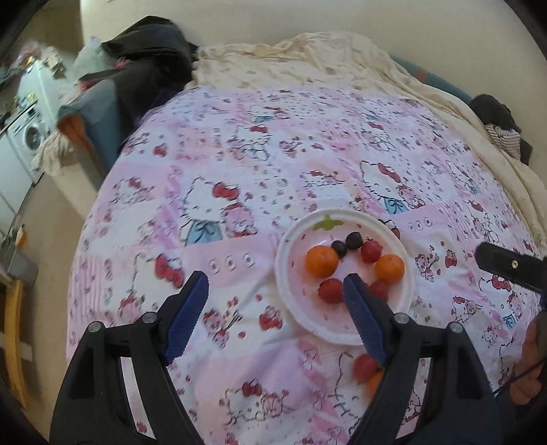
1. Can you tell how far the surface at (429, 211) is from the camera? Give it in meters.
0.32 meters
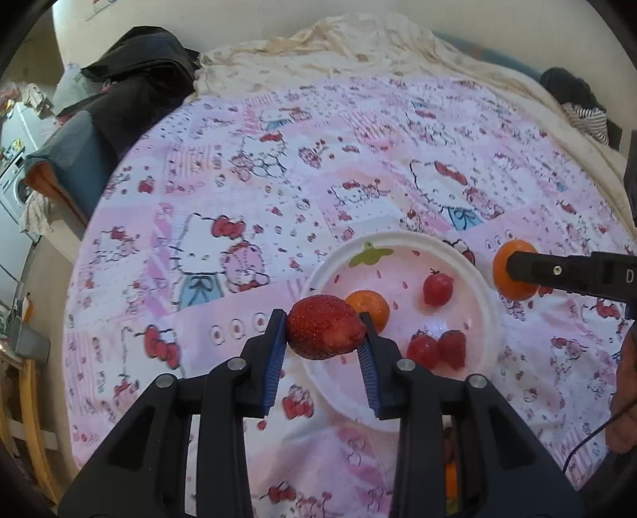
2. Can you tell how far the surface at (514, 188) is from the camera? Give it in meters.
0.30 meters
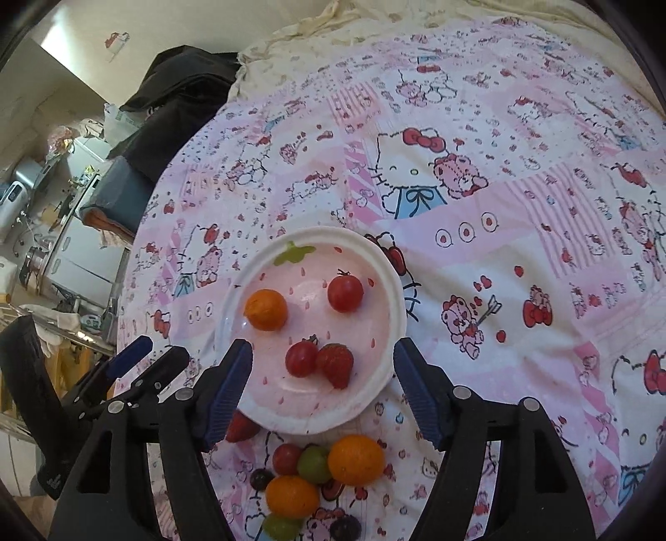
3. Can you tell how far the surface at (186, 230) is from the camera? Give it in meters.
0.40 meters
